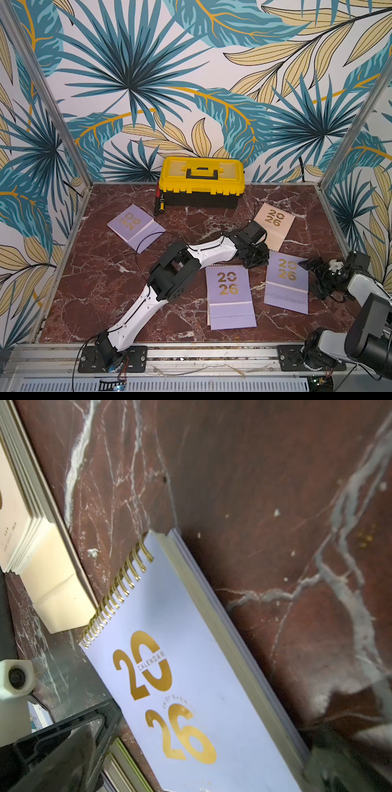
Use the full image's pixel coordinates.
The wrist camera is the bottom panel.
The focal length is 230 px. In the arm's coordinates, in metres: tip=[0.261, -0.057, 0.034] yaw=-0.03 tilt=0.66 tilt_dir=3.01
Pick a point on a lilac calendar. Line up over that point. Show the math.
Lilac calendar: pixel (192, 687)
Where the gripper would land: (222, 714)
Offset right in the picture ≈ -0.018 m
Offset up in the picture ≈ 0.004 m
Picture right, in the arm's axes = (cos(yaw), sin(yaw)) = (cos(-0.03), sin(-0.03)) = (1.000, -0.030)
Picture up, in the arm's axes = (-sin(yaw), cos(yaw)) = (0.030, 1.000)
Move = offset right × picture right + offset up × picture up = -0.018 × (1.000, -0.030) + 0.004 × (0.030, 1.000) = (-0.018, 0.005) m
New position = tip + move = (0.261, -0.057) + (-0.018, 0.005) = (0.243, -0.052) m
Distance to move = √((-0.018)² + 0.005²) = 0.019 m
Lined up to begin with (within 0.02 m)? 0.019 < 0.02, so yes
